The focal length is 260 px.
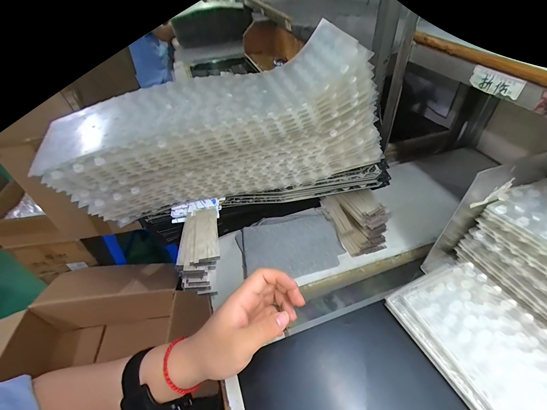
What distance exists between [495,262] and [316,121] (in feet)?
0.957

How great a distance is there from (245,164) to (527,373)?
0.388 metres

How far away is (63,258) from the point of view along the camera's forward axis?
1139 mm

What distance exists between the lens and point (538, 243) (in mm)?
285

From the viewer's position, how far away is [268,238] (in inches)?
16.60

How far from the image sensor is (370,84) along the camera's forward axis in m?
0.335

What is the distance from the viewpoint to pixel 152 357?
11.44 inches

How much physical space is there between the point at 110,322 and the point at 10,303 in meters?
0.514

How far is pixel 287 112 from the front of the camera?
325mm

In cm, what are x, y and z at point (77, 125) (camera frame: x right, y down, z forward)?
(-24.2, -9.9, 32.4)

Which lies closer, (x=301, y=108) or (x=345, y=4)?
(x=301, y=108)

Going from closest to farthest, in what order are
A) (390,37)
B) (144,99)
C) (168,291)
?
(144,99) < (390,37) < (168,291)

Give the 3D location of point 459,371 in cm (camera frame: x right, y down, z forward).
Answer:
(19.4, 17.4, 27.4)

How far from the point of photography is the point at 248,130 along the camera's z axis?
32.8 centimetres

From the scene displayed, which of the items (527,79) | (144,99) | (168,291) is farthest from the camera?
(168,291)

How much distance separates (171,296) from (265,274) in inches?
34.58

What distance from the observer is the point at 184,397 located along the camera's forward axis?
0.980 ft

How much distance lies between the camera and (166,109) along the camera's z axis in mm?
336

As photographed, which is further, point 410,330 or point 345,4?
point 345,4

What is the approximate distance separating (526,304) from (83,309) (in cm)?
131.0

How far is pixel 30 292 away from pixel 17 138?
3.467 ft

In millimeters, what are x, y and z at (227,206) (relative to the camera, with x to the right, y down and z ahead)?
(-69, 3, 394)

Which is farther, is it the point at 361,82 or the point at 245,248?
the point at 245,248
